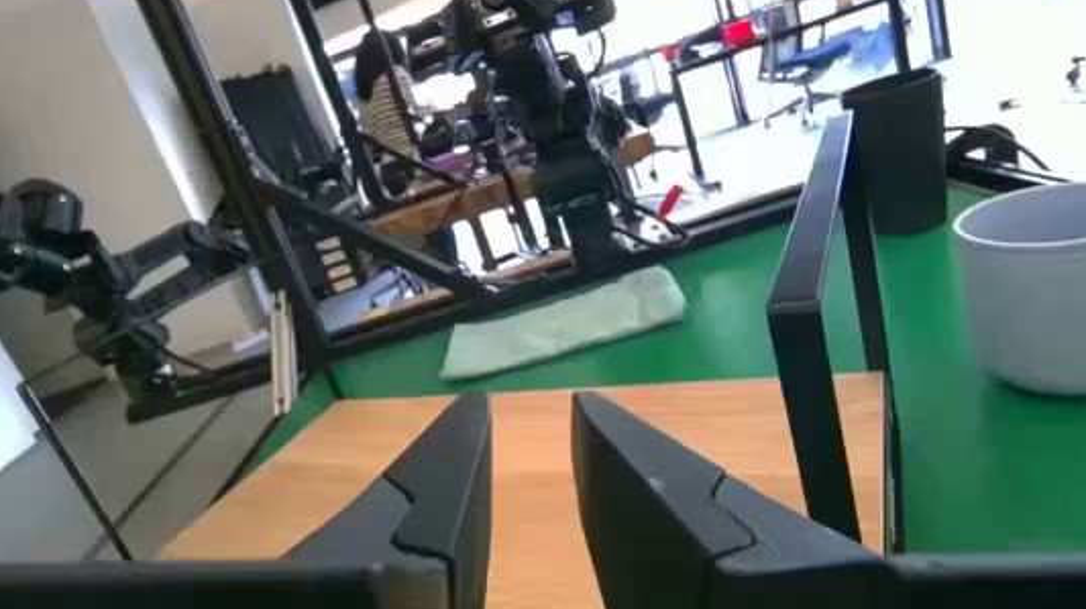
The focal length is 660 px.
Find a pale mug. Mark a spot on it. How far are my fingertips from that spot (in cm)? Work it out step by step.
Where the fingertips would meet: at (550, 422), depth ≈ 10.9 cm
Pale mug: at (1058, 275), depth ≈ 31.9 cm
Forward = object depth - fingertip depth = 31.9 - 10.9 = 21.0 cm
Right of the fingertips ≈ 26.9 cm
Down from the fingertips ≈ -3.5 cm
Straight-line distance = √(forward² + right² + down²) = √(21.0² + 26.9² + (-3.5)²) = 34.3 cm
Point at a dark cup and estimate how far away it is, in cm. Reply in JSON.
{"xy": [895, 135], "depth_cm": 59.7}
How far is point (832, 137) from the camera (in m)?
0.28
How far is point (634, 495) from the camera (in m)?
0.08
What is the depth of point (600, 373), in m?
0.57
